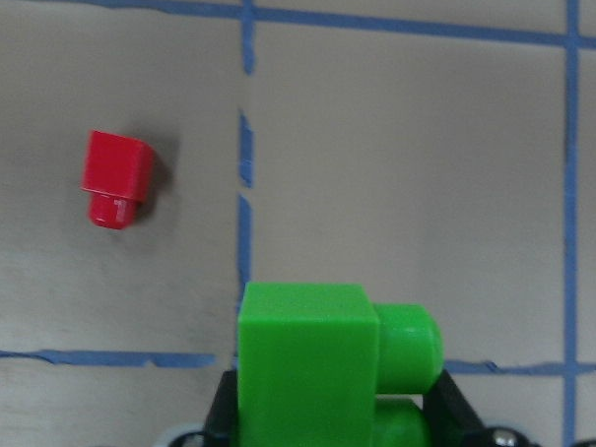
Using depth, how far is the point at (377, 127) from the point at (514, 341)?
18.1cm
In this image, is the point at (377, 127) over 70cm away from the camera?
Nope
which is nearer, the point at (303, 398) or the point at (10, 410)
The point at (303, 398)
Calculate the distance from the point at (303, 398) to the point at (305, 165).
21.4cm
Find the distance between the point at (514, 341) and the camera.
32.5cm
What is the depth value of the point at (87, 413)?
30.4cm
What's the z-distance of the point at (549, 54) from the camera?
33.2cm
